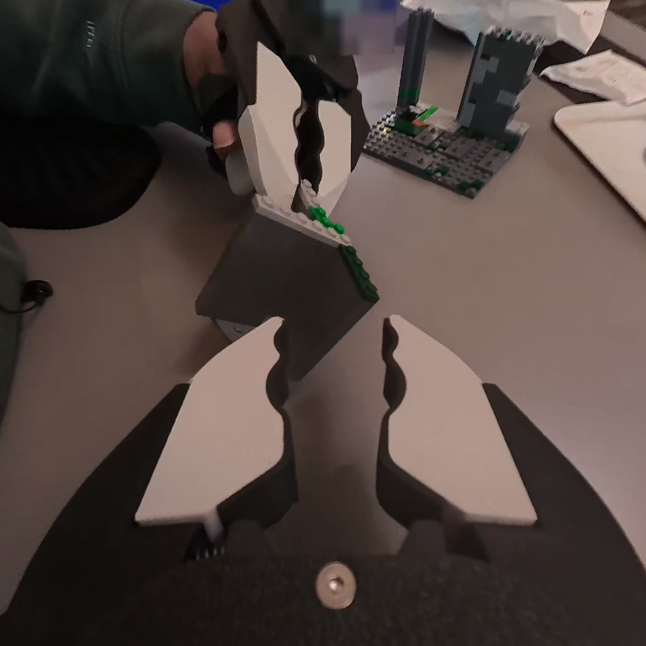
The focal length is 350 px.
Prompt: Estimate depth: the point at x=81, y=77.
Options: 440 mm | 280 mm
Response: 280 mm

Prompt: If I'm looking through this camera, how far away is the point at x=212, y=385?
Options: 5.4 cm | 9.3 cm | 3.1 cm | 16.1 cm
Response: 9.3 cm

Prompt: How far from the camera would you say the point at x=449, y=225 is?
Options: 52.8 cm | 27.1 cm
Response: 27.1 cm

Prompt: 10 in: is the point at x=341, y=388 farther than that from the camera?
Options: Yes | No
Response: No

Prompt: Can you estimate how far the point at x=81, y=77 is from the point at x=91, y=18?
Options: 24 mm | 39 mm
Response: 39 mm

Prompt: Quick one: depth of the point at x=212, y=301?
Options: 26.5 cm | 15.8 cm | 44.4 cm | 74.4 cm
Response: 15.8 cm

